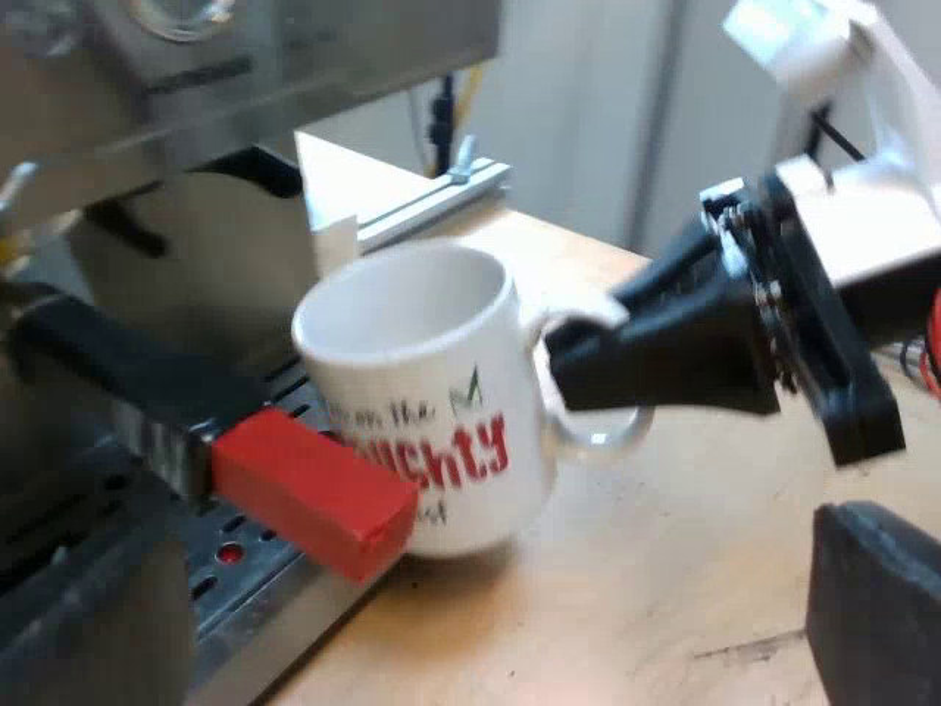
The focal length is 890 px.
If a lamp at the camera lit two equally pale objects, which would get more light, the red block at pixel column 334, row 503 or the white mug?
the red block
Towing the white mug and the red block at pixel column 334, row 503 away from the lens together, is the red block at pixel column 334, row 503 the trailing one?
yes
